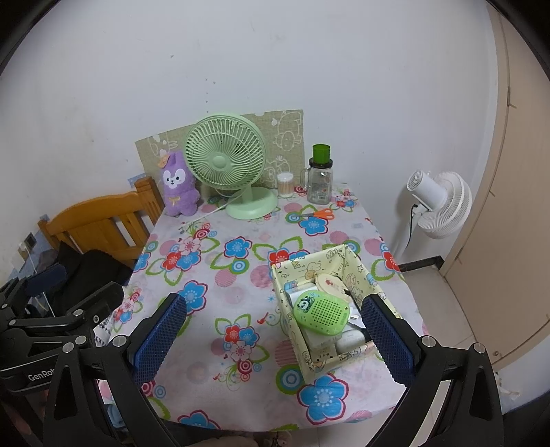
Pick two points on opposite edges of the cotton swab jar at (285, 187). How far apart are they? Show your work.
True size ≈ 9.1 cm
Edges: (285, 171), (285, 197)
Size in pixels = 197 − 171 = 26 px
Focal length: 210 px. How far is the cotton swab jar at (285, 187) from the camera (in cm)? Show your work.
Distance from the camera = focal length × true size ÷ size in pixels = 210 × 9.1 ÷ 26 = 73.5 cm
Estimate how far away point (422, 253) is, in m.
1.175
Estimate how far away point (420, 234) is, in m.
1.051
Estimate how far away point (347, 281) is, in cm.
39.6
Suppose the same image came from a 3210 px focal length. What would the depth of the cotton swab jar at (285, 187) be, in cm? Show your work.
Distance from the camera = focal length × true size ÷ size in pixels = 3210 × 9.1 ÷ 26 = 1123.5 cm
